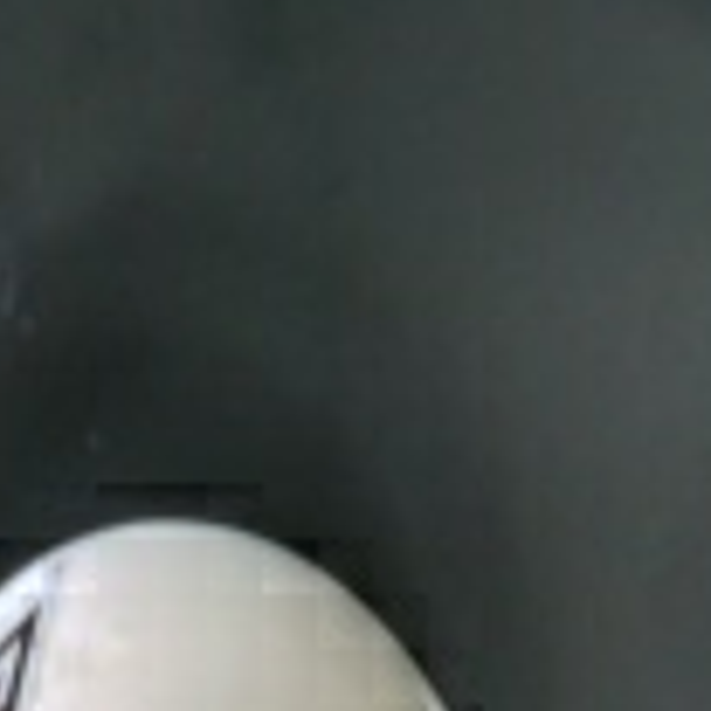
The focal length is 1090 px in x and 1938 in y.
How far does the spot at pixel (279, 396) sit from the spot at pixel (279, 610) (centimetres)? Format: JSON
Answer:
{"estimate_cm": 1.6}
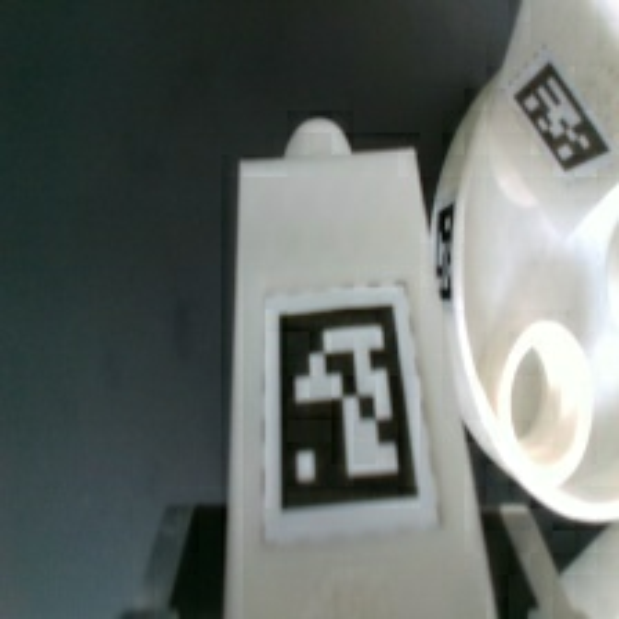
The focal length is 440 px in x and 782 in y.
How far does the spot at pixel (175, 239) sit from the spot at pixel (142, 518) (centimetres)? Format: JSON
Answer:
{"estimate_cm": 6.5}
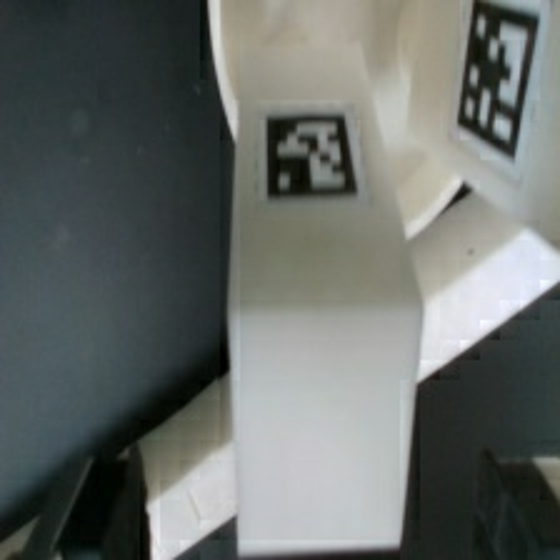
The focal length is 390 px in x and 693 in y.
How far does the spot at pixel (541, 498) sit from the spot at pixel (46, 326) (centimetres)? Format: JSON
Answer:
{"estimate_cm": 18.4}
